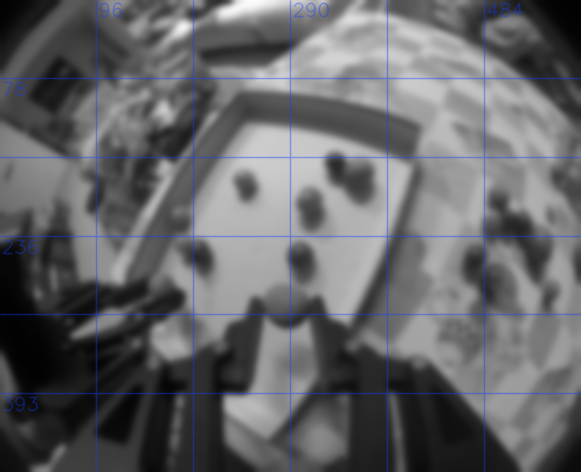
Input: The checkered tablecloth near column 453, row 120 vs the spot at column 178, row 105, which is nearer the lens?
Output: The checkered tablecloth near column 453, row 120
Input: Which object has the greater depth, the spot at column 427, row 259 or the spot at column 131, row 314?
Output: The spot at column 427, row 259
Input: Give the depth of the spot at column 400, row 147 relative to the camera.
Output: 18.0 cm
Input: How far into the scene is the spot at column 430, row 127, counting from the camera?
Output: 17.6 cm
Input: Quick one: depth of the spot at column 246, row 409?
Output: 15.8 cm
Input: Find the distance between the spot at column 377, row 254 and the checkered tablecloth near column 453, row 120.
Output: 19.2 cm
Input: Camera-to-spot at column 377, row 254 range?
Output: 16.6 cm
